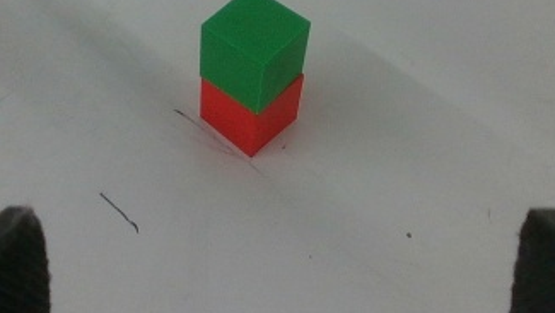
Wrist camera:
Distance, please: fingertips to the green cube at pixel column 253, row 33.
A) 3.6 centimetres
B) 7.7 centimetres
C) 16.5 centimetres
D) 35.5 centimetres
D
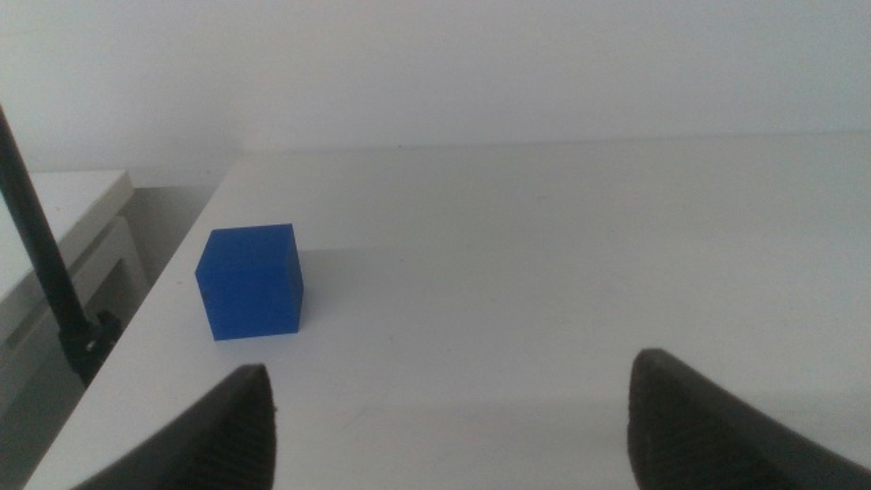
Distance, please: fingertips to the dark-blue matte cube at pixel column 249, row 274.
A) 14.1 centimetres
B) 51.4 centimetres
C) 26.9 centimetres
C
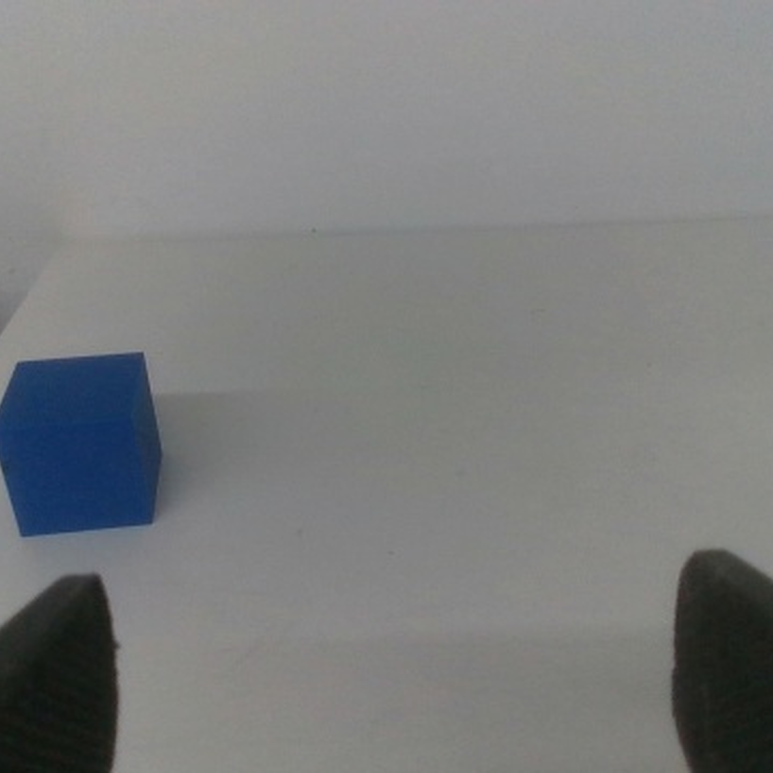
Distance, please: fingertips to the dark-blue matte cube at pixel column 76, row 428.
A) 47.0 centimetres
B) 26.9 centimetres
B
